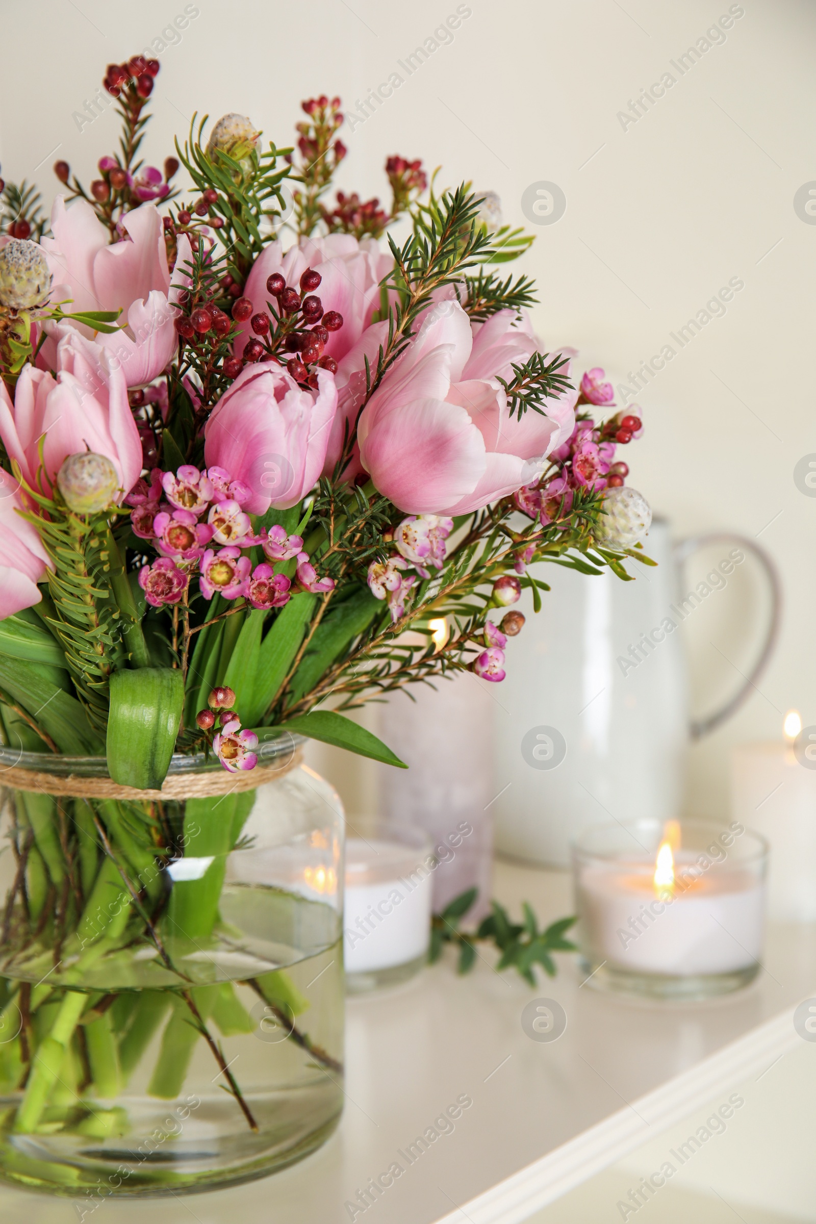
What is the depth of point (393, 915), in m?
1.134
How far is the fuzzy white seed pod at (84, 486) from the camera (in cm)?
82.4
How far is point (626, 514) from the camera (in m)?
0.904
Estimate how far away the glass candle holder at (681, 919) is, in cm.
113.5
